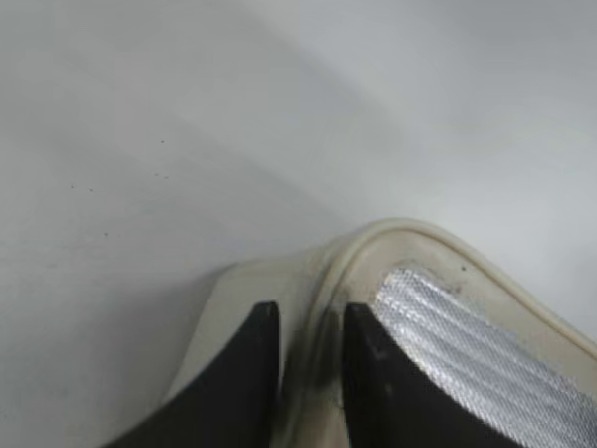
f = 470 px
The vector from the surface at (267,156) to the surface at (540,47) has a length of 24.3 cm.
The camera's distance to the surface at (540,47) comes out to 37.2 cm.
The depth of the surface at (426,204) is 32.3 cm.
